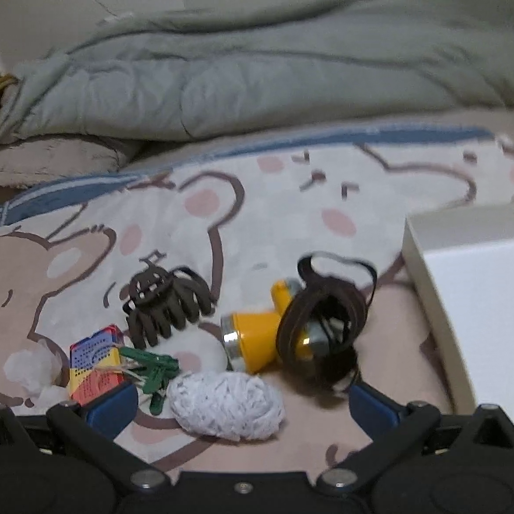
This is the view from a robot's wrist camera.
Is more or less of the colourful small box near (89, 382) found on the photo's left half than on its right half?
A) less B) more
B) more

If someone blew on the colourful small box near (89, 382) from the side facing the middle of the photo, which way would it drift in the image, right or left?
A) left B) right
A) left

